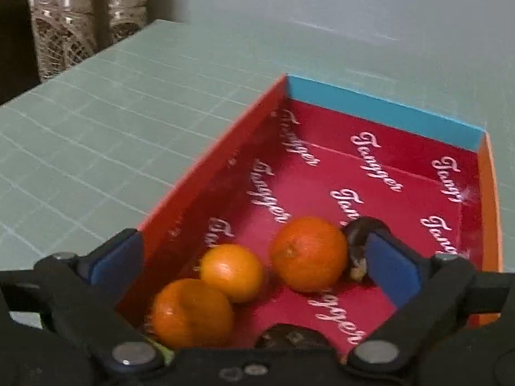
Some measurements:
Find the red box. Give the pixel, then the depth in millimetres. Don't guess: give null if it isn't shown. (491,200), 215 mm
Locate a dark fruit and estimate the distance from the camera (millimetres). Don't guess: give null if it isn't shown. (290,337), 173 mm
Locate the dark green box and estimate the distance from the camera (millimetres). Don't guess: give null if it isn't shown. null
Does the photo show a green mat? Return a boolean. true
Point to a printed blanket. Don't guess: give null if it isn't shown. null
